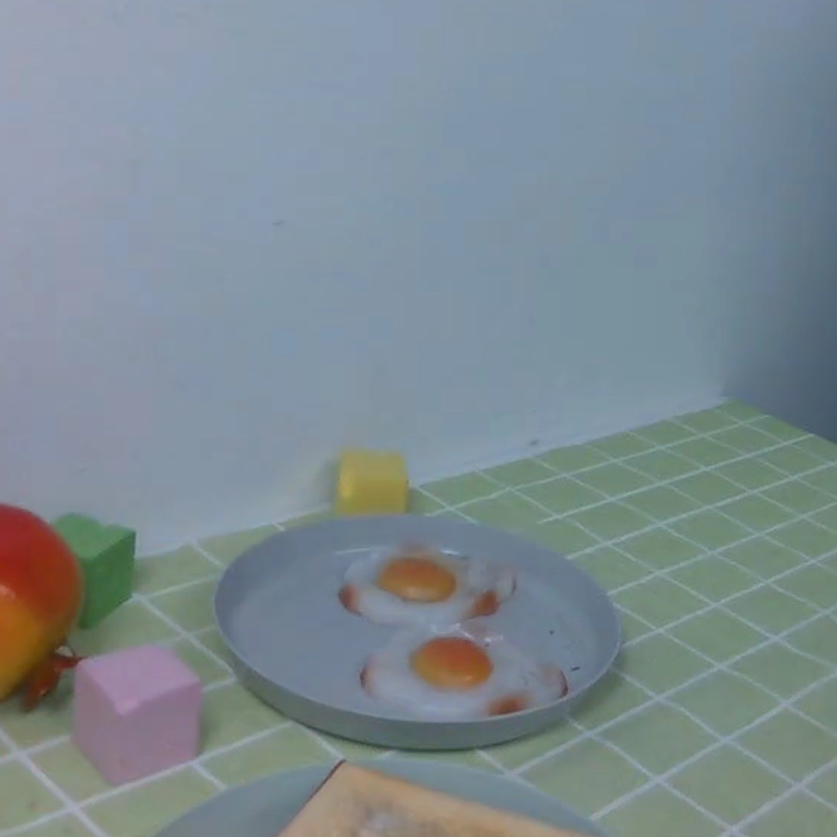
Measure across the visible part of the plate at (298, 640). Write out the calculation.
True span ≈ 19.3 cm
Edges: (220, 632), (620, 632)
Span in pixels = 620 - 220 = 400 px
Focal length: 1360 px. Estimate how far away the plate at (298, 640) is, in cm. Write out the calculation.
Distance = focal length · true span / span in pixels = 1360 · 19.3 / 400 = 65.6 cm
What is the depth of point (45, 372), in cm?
62.6
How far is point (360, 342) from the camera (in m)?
0.76
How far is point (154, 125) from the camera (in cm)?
62.8
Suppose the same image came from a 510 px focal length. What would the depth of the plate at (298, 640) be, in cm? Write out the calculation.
Distance = focal length · true span / span in pixels = 510 · 19.3 / 400 = 24.6 cm
